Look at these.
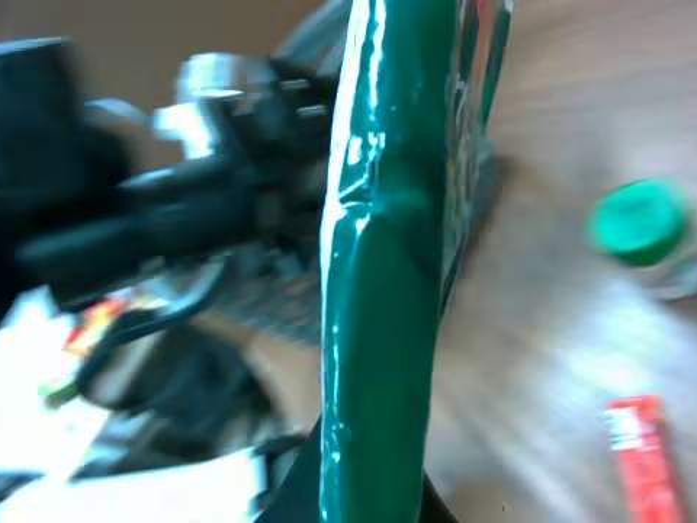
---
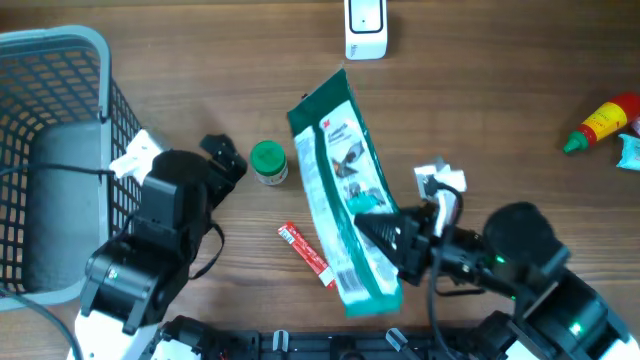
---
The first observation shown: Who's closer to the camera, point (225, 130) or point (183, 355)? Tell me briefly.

Point (225, 130) is in front.

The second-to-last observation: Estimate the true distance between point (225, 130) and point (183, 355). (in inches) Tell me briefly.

Roughly 67.8 in.

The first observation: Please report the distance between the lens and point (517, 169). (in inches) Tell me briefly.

23.9 in from the camera.

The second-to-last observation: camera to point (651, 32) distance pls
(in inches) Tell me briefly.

21.4 in, roughly.

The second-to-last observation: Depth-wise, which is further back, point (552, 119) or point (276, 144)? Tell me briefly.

Point (552, 119).

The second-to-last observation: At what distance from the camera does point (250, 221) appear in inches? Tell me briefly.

About 10.1 in from the camera.

